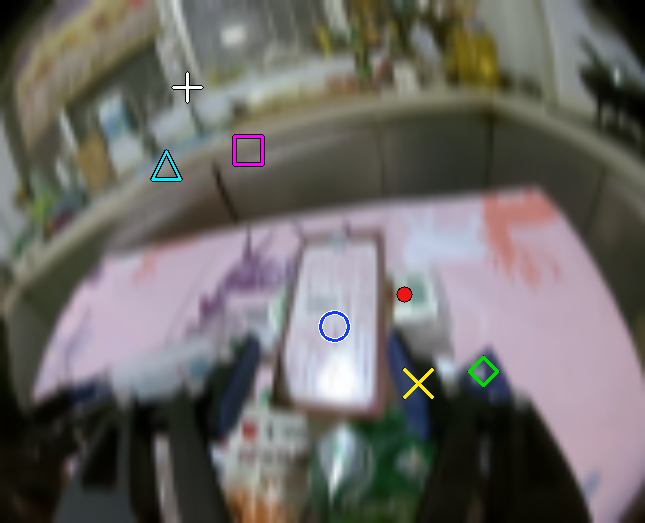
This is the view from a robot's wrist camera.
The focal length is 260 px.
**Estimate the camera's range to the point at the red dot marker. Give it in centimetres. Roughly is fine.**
roughly 16 cm

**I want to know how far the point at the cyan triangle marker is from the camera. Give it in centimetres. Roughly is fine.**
roughly 48 cm

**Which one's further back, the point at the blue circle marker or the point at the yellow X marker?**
the point at the blue circle marker

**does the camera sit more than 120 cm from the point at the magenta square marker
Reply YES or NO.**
NO

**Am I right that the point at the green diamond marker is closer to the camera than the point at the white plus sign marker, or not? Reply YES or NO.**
YES

